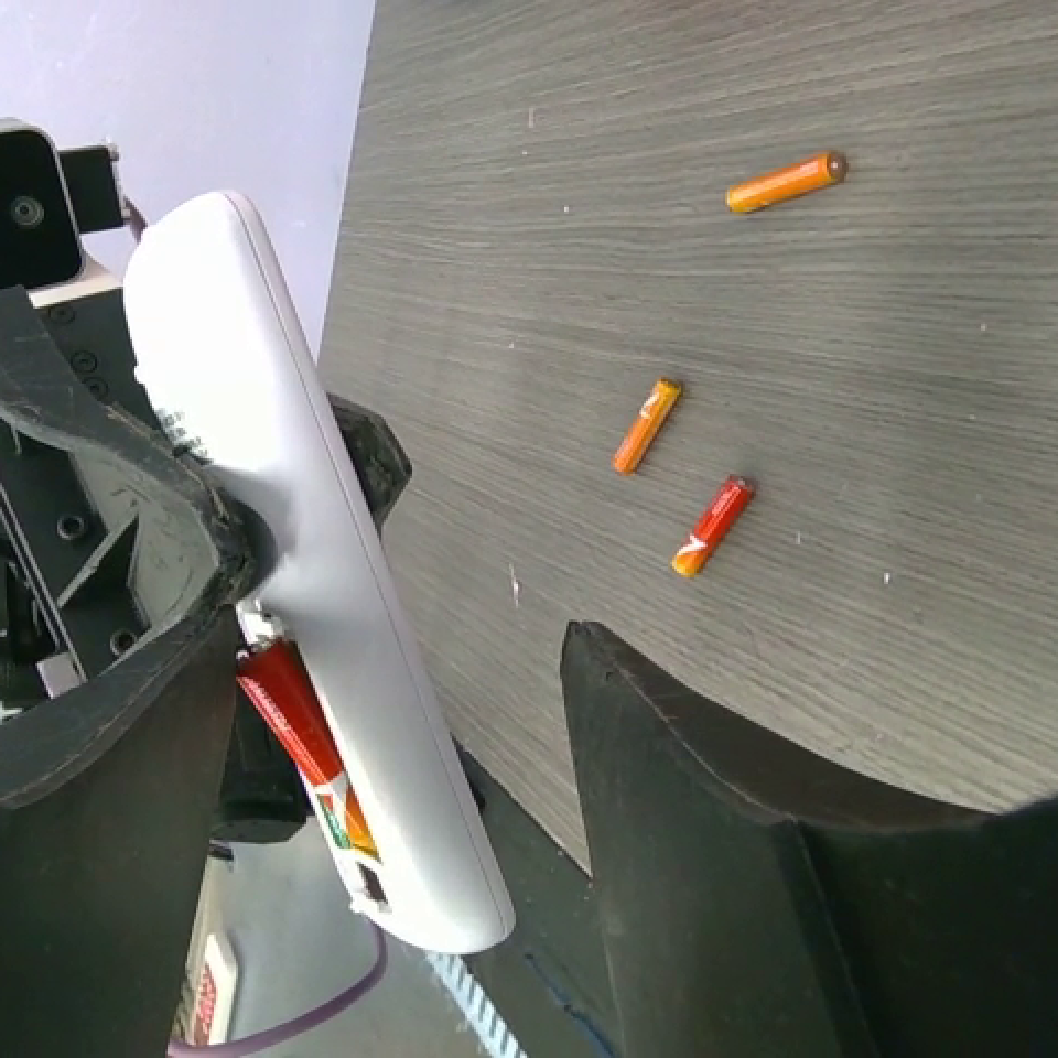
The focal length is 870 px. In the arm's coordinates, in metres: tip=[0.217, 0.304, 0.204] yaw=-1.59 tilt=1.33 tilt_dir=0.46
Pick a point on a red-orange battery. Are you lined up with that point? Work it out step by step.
Red-orange battery: pixel (303, 739)
Where the gripper would land if lowered vertically: (399, 632)
Error right in the picture ≈ -0.012 m
Error up in the picture ≈ -0.019 m
Picture right, in the arm's axes = (cos(yaw), sin(yaw)) = (cos(-1.59), sin(-1.59)) = (-0.019, -1.000)
Picture up, in the arm's axes = (-sin(yaw), cos(yaw)) = (1.000, -0.019)
Move = error right · picture right + error up · picture up = -0.012 · (-0.019, -1.000) + (-0.019) · (1.000, -0.019) = (-0.019, 0.012) m
Target = tip + move = (0.217, 0.304) + (-0.019, 0.012) = (0.198, 0.316) m
Distance to move = √((-0.019)² + 0.012²) = 0.022 m
Lined up (within 0.02 m)? 0.022 ≥ 0.02, so no
